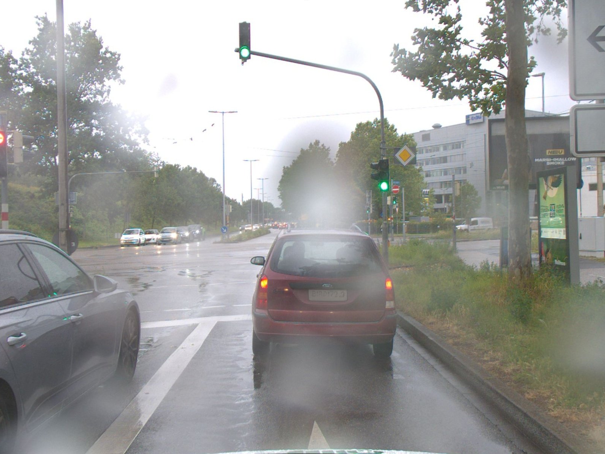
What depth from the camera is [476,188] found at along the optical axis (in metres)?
6.61

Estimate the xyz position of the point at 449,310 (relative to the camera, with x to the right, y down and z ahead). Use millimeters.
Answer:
(2164, 1166, 8972)

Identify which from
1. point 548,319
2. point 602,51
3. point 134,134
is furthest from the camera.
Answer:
point 134,134

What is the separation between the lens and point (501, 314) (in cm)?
863

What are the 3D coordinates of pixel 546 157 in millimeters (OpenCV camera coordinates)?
(2553, -696, 6386)

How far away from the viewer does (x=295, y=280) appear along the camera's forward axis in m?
6.43

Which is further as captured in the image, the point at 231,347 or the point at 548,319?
the point at 548,319

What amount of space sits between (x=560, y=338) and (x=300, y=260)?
3003mm

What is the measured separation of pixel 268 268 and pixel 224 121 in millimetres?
44731

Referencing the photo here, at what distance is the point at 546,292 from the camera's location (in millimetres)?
9667

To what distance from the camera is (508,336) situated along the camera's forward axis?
23.8 feet

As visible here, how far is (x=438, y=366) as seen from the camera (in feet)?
22.1

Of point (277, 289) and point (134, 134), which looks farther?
point (134, 134)

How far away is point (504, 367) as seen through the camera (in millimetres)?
6155

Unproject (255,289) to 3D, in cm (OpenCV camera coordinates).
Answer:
(-51, 63, 648)

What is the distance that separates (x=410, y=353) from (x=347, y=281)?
987 millimetres

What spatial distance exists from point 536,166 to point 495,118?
644 mm

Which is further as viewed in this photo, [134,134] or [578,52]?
[134,134]

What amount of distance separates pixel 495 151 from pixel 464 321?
2814mm

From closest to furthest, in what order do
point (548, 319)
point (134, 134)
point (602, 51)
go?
point (602, 51) < point (548, 319) < point (134, 134)

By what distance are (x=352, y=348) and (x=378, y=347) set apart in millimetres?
507

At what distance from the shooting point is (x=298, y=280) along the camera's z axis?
21.0ft

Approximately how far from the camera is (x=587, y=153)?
20.3ft
